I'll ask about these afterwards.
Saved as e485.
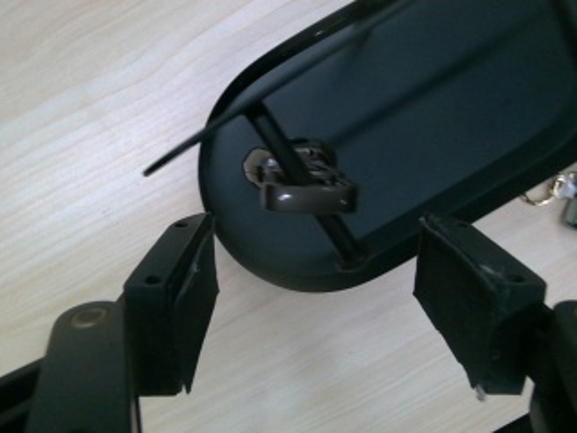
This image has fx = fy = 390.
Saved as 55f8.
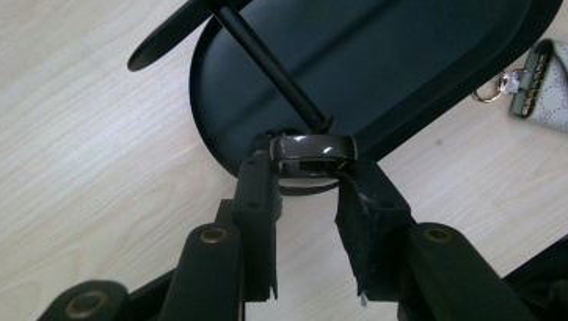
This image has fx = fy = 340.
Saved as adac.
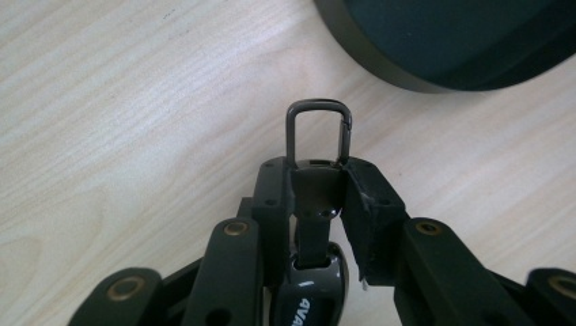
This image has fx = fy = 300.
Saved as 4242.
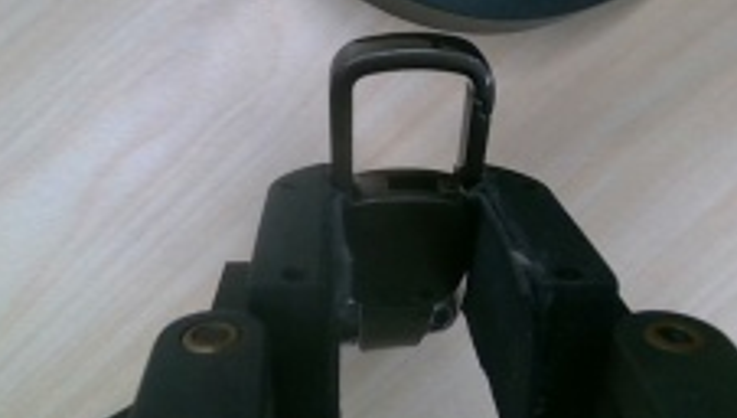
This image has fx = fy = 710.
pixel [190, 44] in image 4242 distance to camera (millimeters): 213
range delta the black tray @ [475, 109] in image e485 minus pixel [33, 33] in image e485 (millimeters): 36
